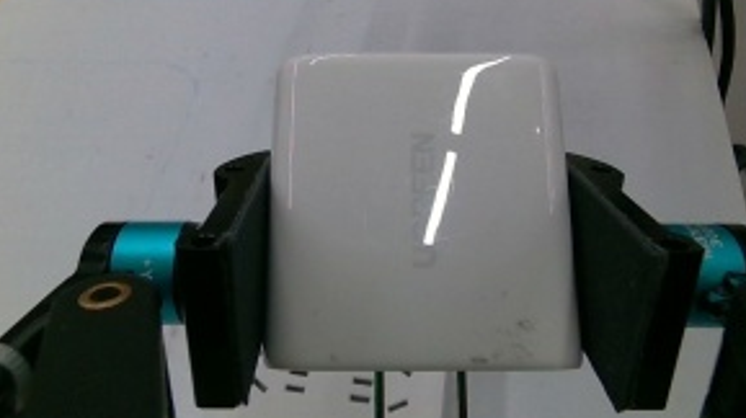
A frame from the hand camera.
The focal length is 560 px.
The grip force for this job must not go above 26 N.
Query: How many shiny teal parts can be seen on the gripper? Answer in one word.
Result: Two
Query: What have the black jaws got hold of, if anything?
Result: They are holding a glossy white, rounded-square block that looks like a charger.
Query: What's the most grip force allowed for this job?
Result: The grip force can be at most 26 N.
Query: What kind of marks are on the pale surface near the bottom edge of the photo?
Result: There are short dark dashes scattered on it.
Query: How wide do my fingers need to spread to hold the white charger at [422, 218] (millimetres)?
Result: Approximately 41 mm.
